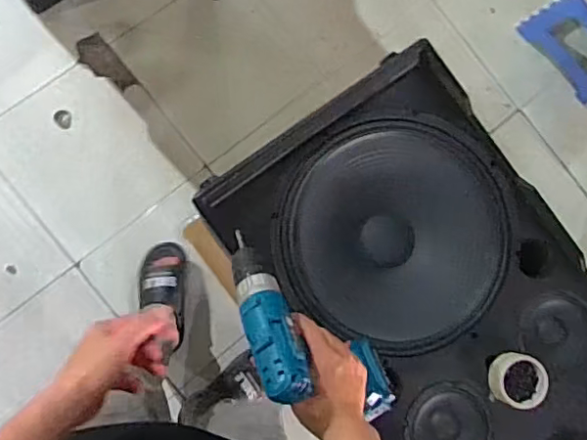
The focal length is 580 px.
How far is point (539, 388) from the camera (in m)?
1.002
